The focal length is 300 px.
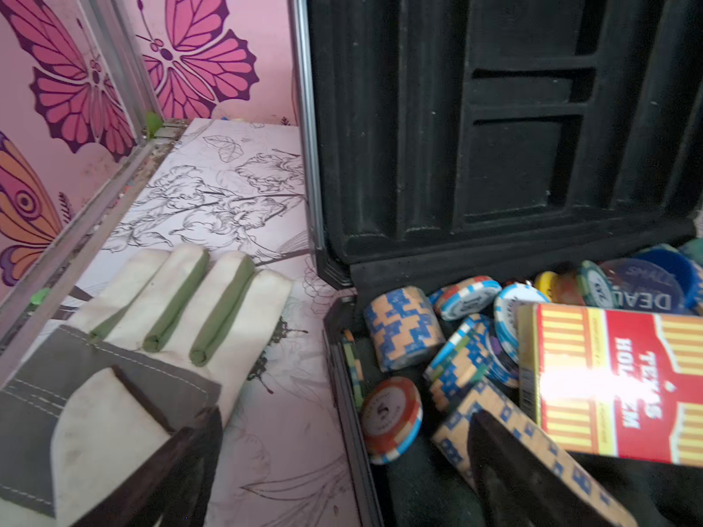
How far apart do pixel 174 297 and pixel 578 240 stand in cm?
29.9

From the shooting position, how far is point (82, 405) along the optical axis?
16.7 centimetres

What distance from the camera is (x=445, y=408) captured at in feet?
0.490

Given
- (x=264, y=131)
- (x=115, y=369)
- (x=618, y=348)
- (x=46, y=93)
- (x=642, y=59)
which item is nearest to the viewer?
(x=618, y=348)

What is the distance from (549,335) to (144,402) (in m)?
0.231

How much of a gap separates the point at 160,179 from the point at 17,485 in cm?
26.1

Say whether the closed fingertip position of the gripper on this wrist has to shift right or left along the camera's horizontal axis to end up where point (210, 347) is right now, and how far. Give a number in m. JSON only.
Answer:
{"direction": "left", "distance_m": 0.093}

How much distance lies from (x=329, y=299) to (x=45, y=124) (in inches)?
13.09

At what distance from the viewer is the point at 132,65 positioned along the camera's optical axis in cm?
37.7

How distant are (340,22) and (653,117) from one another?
26.5cm

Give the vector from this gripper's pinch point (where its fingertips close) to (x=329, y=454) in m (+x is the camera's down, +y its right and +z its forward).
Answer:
(0.055, -0.012, 0.077)

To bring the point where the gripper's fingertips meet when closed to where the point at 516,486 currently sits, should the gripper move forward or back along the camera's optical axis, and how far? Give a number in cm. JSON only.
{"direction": "back", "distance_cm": 2.1}

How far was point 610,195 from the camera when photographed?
9.81 inches

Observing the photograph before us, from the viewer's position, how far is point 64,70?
1.003 feet

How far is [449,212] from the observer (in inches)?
8.53

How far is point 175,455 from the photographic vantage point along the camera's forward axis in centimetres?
7.4

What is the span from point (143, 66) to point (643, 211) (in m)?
0.580

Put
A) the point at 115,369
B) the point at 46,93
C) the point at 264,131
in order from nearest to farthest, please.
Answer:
the point at 115,369
the point at 46,93
the point at 264,131

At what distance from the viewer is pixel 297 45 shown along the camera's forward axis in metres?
0.137

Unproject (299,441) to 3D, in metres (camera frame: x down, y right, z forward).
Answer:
(0.099, -0.031, 0.176)

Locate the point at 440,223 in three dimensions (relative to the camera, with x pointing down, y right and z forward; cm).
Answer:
(-2.8, 6.7, 22.4)

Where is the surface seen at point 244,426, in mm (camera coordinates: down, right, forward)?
(92, -65, 179)

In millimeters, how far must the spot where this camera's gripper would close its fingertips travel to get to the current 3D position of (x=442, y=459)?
80

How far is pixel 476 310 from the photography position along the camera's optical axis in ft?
0.667

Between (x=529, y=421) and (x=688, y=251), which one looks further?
(x=688, y=251)

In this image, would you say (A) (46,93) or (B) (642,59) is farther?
(A) (46,93)

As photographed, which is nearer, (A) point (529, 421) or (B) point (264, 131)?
(A) point (529, 421)
